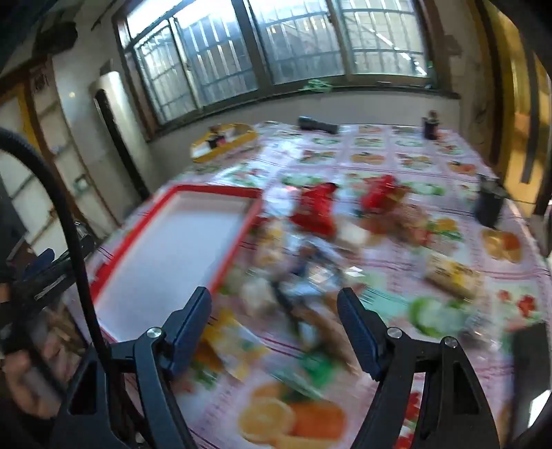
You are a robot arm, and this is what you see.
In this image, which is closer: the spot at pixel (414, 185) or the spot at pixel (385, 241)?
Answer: The spot at pixel (385, 241).
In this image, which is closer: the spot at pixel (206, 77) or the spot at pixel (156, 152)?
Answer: The spot at pixel (206, 77).
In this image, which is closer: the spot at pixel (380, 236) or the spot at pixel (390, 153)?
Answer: The spot at pixel (380, 236).
